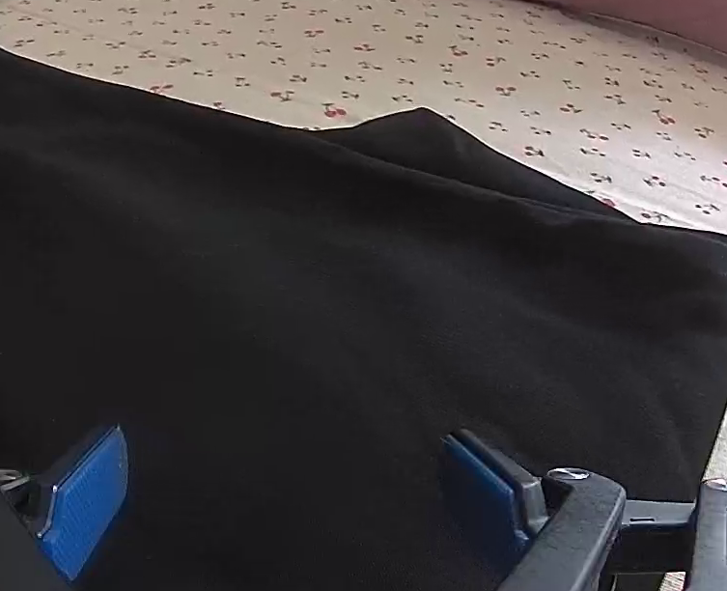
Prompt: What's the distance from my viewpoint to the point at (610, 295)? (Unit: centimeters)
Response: 24.2 centimeters

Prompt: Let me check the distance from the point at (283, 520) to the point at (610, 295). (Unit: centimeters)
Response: 13.8 centimeters

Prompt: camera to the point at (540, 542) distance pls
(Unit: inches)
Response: 3.0 inches

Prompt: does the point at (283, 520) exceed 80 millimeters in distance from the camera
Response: Yes

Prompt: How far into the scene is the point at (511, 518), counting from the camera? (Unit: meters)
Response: 0.096 meters

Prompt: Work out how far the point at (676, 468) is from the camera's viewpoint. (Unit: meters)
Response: 0.189 meters

